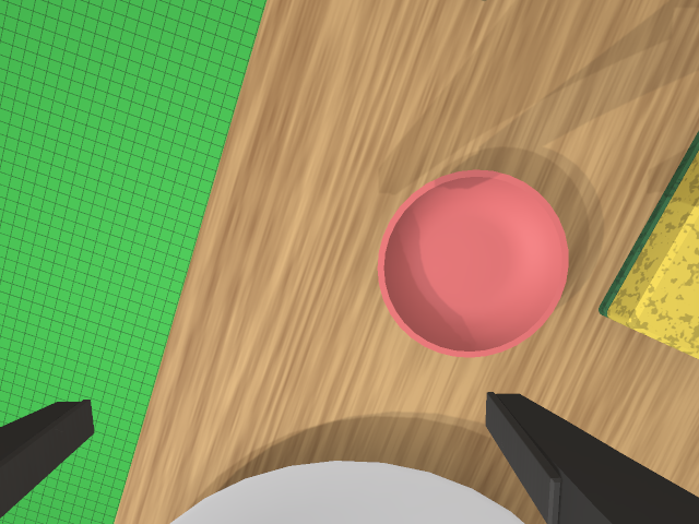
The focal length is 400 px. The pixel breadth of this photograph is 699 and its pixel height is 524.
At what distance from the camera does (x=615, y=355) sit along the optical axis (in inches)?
8.14

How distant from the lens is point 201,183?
1.013 metres

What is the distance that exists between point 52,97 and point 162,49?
0.993ft

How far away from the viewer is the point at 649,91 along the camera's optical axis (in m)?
0.187

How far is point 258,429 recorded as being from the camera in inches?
8.48

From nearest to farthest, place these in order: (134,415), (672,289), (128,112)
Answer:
(672,289)
(128,112)
(134,415)

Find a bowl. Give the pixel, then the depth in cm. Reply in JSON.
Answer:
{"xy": [473, 263], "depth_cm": 19.6}

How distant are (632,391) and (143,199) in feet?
3.557

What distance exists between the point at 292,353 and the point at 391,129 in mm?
124

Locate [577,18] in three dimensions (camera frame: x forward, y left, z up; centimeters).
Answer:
(18.3, -10.5, 11.3)

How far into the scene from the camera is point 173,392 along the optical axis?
0.213 metres

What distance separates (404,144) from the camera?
0.630 feet

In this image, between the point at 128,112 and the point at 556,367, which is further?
the point at 128,112

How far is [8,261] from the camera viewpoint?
104.9 centimetres

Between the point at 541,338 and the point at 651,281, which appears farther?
the point at 541,338

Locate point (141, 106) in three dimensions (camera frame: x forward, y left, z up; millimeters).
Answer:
(986, 519, 388)

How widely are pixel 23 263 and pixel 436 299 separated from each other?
49.02 inches

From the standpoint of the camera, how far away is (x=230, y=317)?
0.206m
